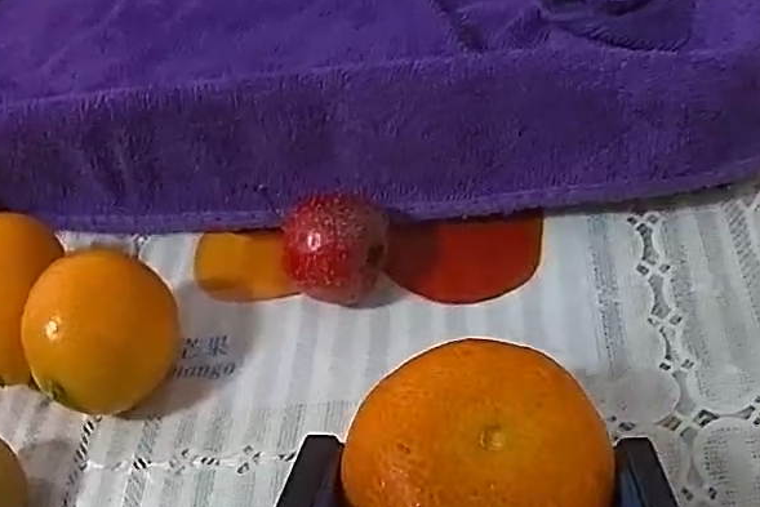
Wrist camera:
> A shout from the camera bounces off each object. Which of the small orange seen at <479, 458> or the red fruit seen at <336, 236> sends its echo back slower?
the red fruit
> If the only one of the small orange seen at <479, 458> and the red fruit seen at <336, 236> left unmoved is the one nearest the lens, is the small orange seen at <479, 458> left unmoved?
yes
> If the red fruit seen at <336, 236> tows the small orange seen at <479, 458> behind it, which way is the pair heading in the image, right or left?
left
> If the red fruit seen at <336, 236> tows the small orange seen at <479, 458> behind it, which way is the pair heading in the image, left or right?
left
